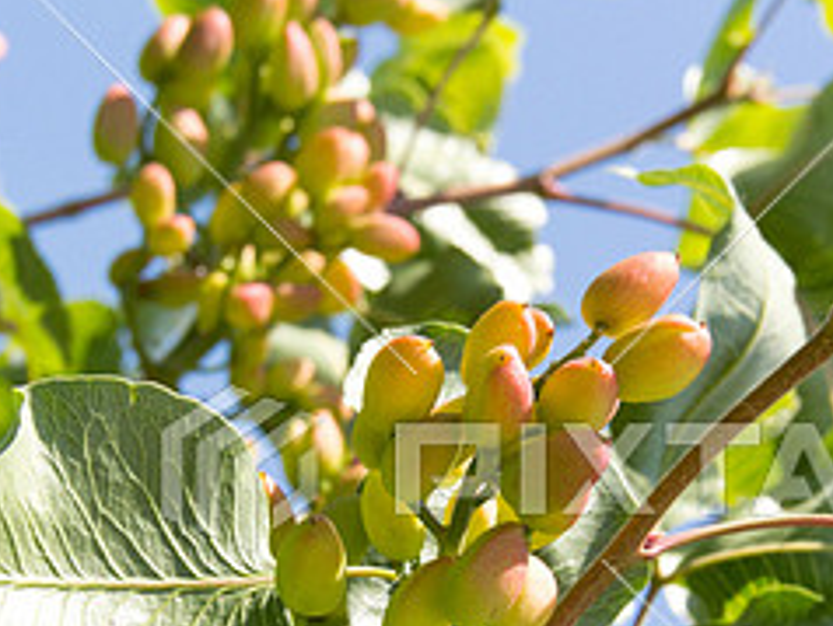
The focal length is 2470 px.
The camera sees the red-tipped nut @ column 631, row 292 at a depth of 0.487 meters.
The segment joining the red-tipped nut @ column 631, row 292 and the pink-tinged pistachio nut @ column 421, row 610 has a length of 0.077 meters.
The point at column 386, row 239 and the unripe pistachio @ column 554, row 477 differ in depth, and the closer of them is the unripe pistachio @ column 554, row 477.
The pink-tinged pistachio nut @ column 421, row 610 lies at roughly 0.465 meters from the camera.
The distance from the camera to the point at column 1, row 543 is 0.459 meters.
